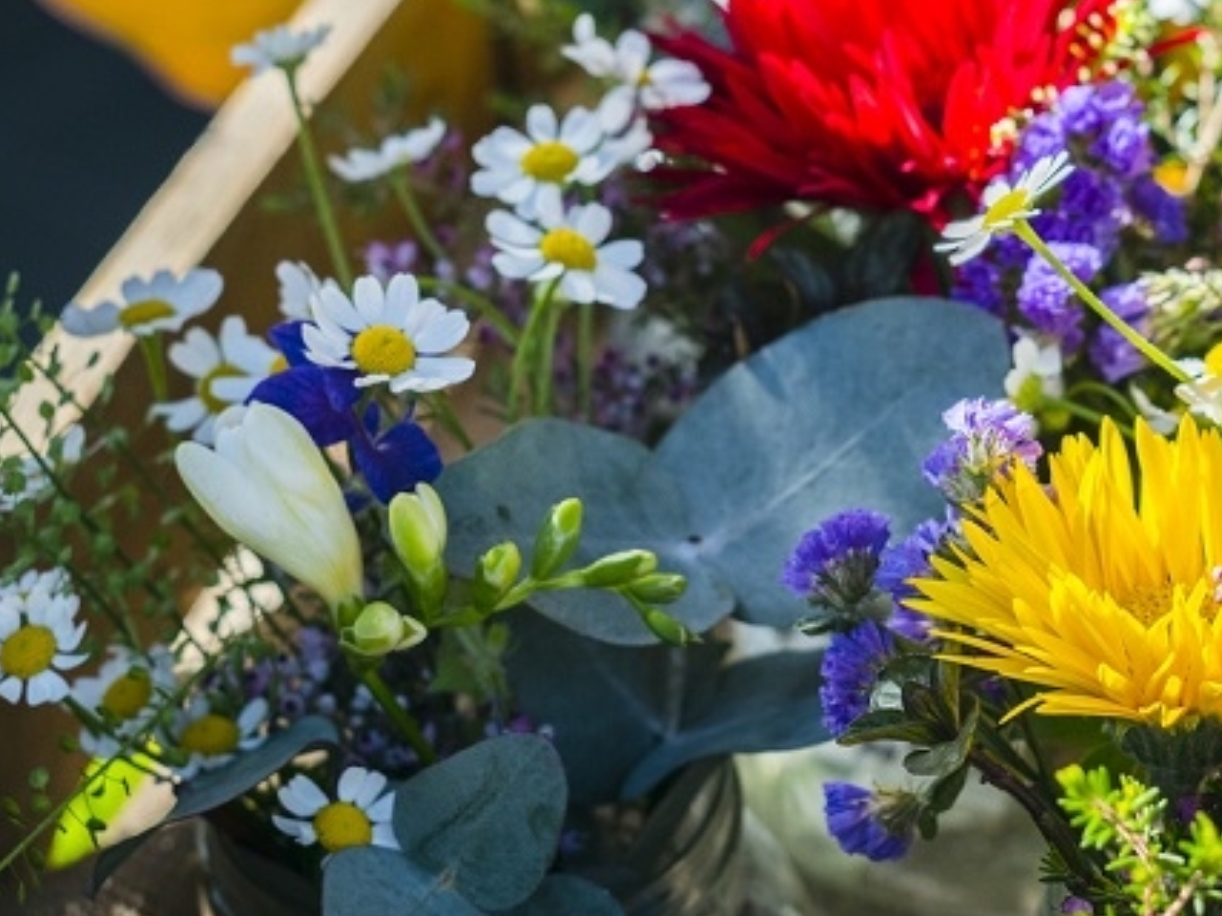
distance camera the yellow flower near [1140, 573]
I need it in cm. ~57.7 centimetres
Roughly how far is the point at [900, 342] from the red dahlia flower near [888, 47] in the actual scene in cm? ~4.1 centimetres
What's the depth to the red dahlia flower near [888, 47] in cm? ~64.3 centimetres
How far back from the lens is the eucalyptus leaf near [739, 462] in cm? ~63.9 centimetres
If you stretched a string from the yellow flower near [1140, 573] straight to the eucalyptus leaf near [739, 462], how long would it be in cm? ~8.0 centimetres
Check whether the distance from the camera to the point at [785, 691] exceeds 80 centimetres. No
